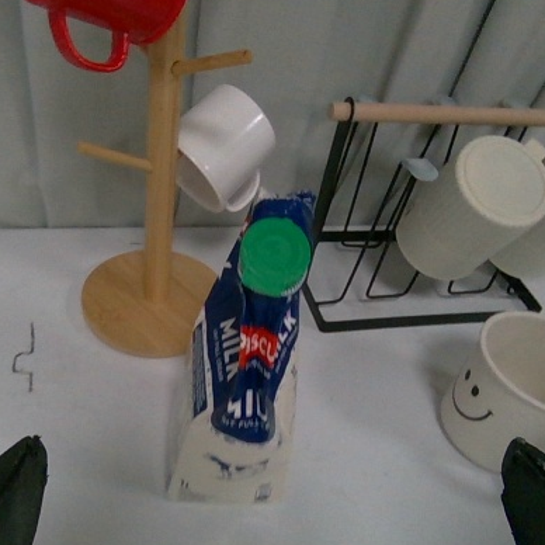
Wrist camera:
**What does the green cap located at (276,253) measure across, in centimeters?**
My estimate is 2.9 centimeters.

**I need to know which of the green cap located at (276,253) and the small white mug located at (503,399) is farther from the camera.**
The small white mug is the farther one.

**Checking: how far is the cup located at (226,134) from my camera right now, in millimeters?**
About 393 millimeters.

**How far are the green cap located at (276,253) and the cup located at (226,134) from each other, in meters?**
About 0.190 meters apart.

